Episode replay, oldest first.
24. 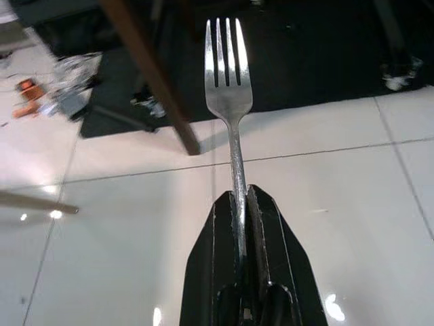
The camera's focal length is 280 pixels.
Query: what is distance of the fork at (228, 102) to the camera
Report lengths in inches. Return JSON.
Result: {"result_in": 5.1}
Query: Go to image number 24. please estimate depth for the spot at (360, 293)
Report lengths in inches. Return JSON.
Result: {"result_in": 23.7}
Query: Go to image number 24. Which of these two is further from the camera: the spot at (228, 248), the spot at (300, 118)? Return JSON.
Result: {"result": "spot at (300, 118)"}
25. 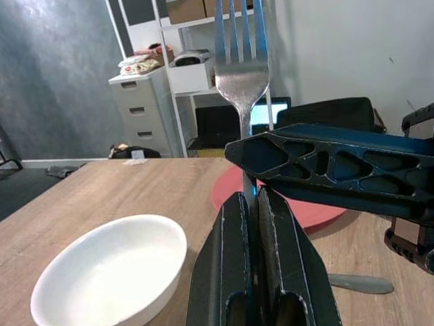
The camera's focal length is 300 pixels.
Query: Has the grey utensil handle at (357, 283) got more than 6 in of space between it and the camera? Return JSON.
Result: {"result": true}
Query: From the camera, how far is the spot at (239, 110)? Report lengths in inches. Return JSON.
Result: {"result_in": 4.9}
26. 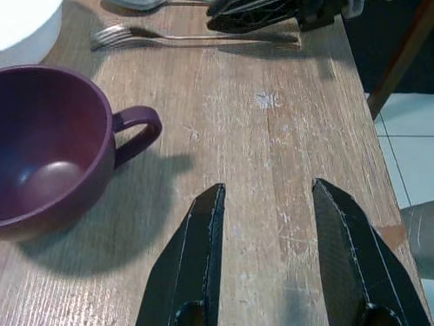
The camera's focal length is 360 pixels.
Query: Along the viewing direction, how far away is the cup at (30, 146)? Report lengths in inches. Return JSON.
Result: {"result_in": 8.7}
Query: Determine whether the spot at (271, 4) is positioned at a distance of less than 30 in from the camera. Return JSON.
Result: {"result": true}
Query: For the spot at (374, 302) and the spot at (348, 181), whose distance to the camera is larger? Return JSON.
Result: {"result": "spot at (348, 181)"}
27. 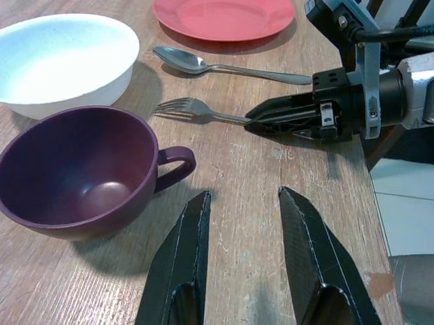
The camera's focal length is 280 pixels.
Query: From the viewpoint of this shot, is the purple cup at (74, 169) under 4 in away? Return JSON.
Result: {"result": false}
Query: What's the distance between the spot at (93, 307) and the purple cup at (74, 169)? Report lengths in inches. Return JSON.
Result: {"result_in": 4.0}
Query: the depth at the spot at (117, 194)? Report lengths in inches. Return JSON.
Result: {"result_in": 8.7}
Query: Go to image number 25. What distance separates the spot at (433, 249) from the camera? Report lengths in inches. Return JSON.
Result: {"result_in": 3.8}
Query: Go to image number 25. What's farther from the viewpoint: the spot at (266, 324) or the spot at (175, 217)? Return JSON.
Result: {"result": "spot at (175, 217)"}
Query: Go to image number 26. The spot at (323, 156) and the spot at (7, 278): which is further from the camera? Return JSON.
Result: {"result": "spot at (323, 156)"}
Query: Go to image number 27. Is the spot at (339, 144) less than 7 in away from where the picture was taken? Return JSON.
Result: {"result": false}
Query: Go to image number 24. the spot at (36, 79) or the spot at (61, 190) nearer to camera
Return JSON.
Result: {"result": "spot at (61, 190)"}
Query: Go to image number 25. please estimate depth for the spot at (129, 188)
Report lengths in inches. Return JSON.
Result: {"result_in": 22.3}
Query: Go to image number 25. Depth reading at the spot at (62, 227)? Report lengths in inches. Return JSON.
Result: {"result_in": 19.4}
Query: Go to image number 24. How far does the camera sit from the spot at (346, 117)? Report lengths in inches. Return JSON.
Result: {"result_in": 33.1}
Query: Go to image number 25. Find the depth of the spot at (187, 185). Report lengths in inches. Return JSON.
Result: {"result_in": 20.8}
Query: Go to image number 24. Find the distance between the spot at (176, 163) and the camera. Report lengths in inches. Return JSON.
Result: {"result_in": 34.5}
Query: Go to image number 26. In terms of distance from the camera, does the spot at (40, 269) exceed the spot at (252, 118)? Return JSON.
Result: {"result": false}
